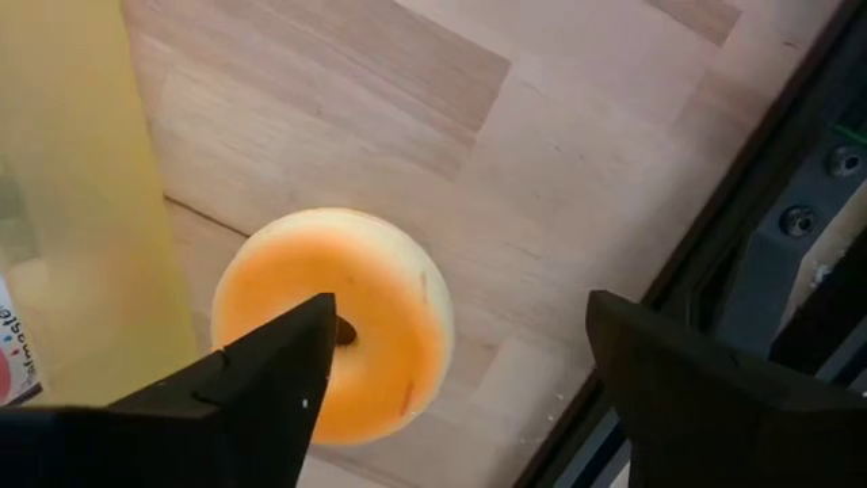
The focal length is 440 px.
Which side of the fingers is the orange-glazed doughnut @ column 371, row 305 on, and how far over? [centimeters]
2.9 cm left
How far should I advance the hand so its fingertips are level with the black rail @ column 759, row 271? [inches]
0.8 in
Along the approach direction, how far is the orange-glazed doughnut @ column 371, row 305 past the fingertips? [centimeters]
2.7 cm
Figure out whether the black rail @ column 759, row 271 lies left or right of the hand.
Right
